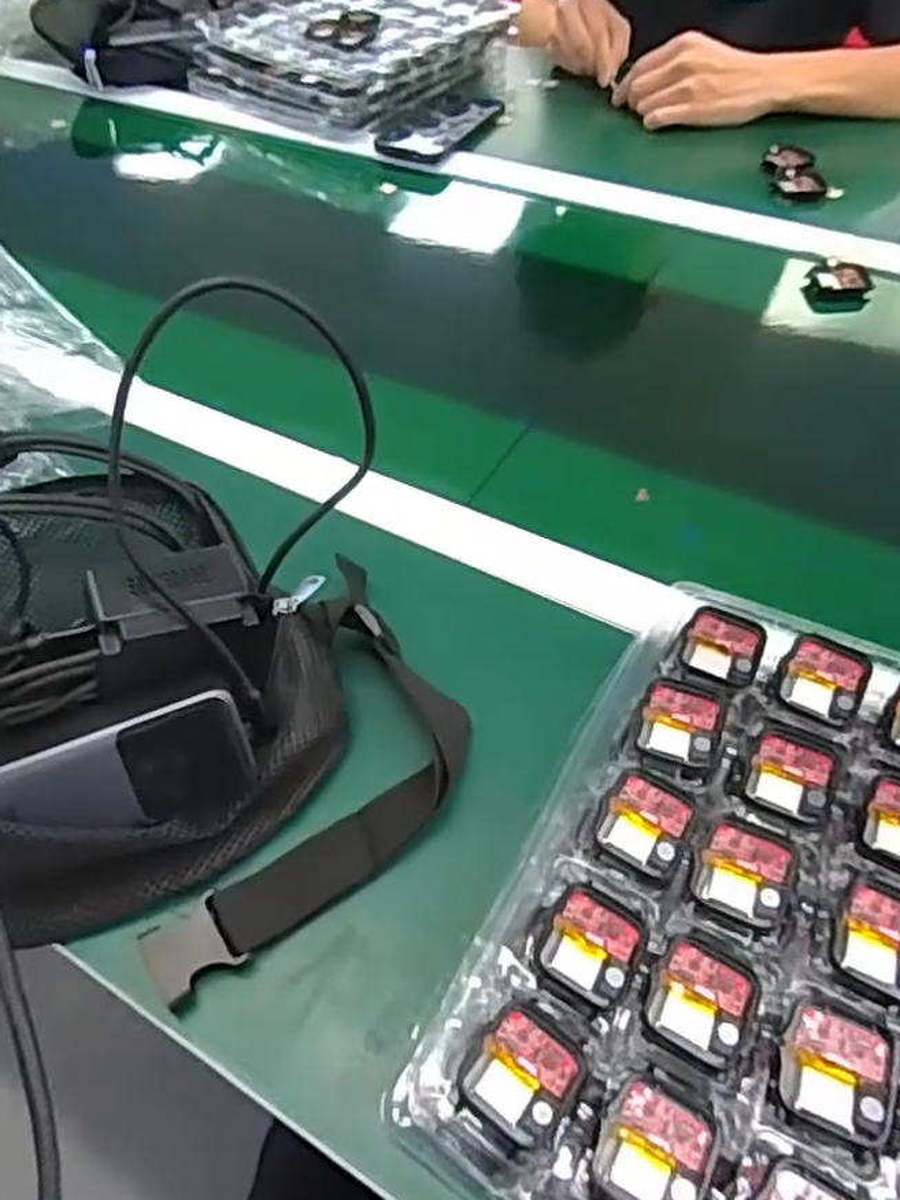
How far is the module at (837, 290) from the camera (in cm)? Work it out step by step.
Opposite edges: (801, 287), (874, 287)
Actual size ≈ 6.0 cm
Apparent size = 874 - 801 = 73 px
Focal length ≈ 870 px
Depth = focal length · actual size / apparent size = 870 · 6.0 / 73 = 71.5 cm
